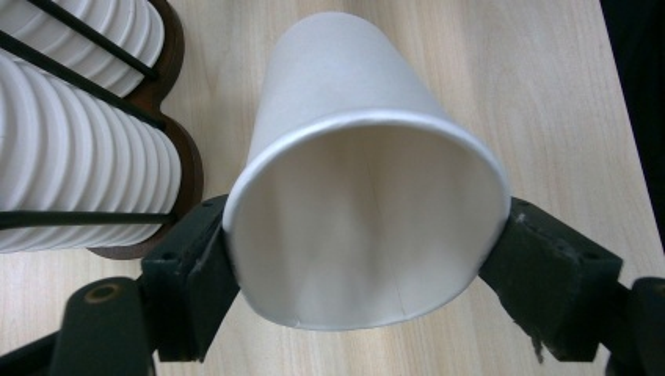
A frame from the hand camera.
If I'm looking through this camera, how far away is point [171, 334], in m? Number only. 0.067
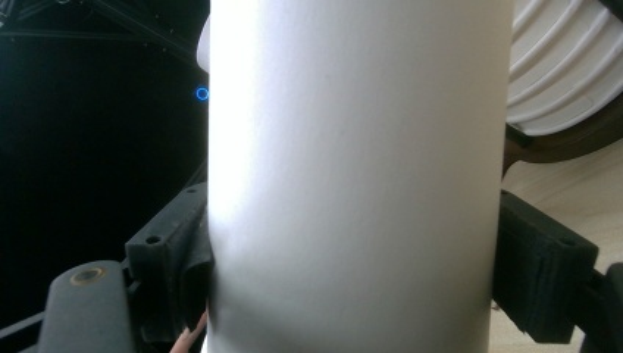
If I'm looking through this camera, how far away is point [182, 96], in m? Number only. 1.480
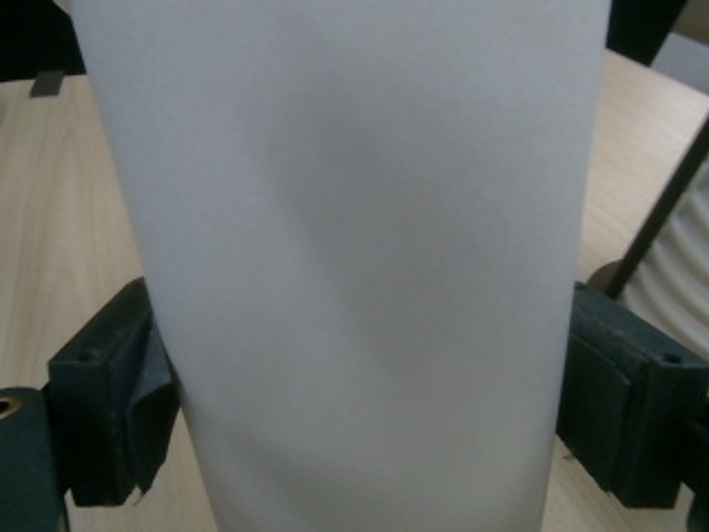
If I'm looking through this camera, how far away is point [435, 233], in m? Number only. 0.049
